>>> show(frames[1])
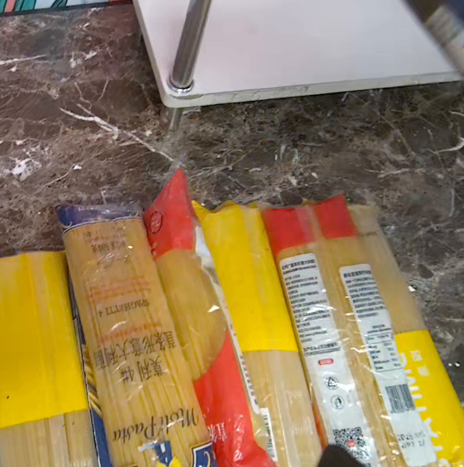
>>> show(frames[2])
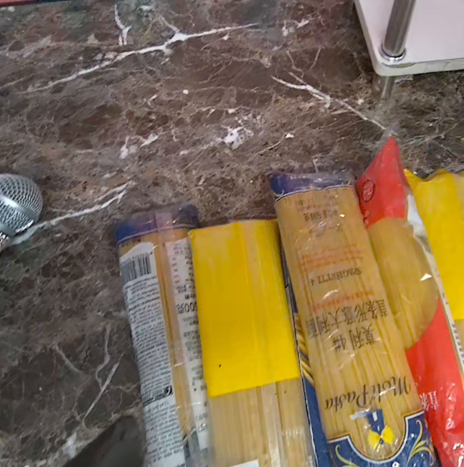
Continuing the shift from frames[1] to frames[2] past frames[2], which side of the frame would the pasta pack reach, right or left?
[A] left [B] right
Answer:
[B] right
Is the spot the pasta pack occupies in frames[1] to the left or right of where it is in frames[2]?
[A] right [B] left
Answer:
[B] left
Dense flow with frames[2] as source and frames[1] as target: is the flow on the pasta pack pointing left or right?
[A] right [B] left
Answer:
[B] left
